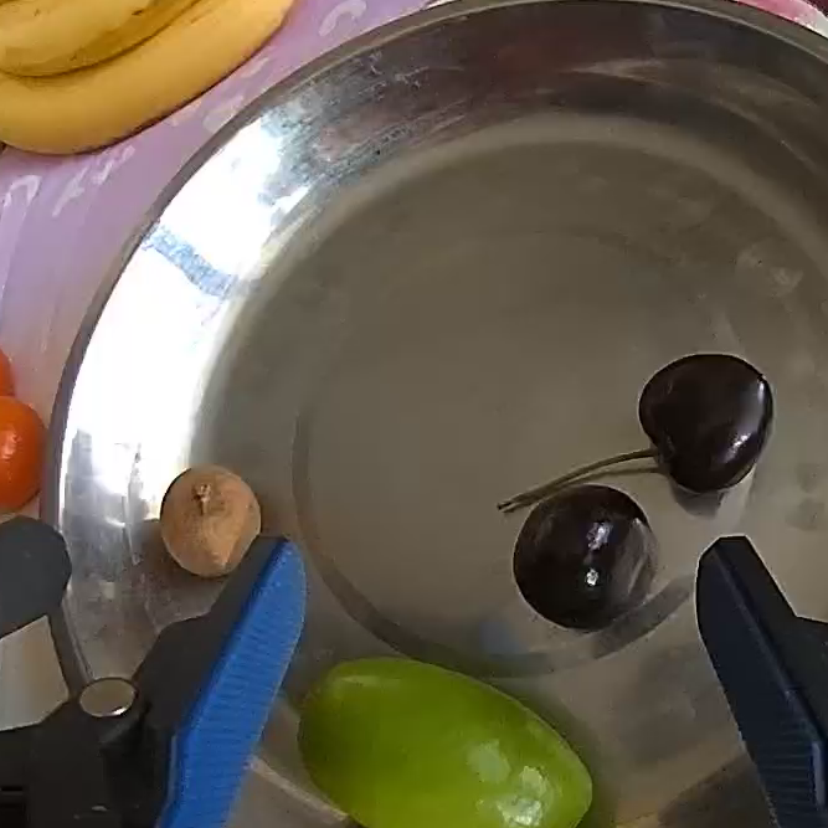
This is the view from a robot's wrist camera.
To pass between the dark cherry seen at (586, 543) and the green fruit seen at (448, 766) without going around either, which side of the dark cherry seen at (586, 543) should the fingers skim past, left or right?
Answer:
left
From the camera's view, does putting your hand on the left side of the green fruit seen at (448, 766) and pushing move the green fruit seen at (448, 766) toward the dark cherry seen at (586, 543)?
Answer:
yes
